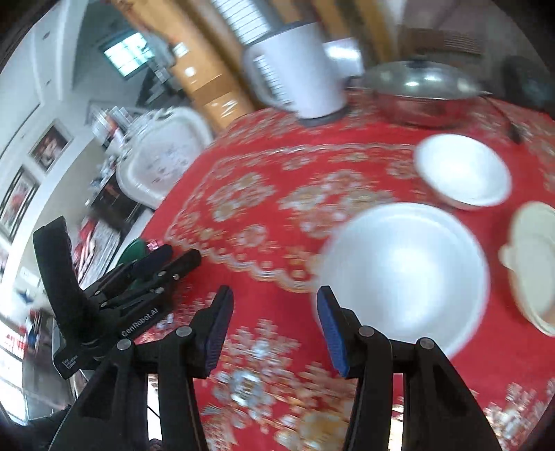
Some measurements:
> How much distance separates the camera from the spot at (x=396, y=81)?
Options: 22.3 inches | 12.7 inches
12.7 inches
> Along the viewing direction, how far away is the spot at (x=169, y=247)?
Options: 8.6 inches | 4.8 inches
8.6 inches
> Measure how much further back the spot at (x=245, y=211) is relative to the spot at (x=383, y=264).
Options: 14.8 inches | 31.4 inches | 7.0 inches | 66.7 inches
7.0 inches
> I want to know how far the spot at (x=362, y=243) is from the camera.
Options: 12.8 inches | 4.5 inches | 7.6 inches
7.6 inches
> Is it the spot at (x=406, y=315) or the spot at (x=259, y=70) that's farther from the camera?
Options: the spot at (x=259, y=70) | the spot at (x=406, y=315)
the spot at (x=259, y=70)
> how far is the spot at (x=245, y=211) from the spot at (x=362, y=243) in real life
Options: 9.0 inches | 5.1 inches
9.0 inches
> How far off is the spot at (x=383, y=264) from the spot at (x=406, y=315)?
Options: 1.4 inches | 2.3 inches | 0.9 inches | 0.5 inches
2.3 inches
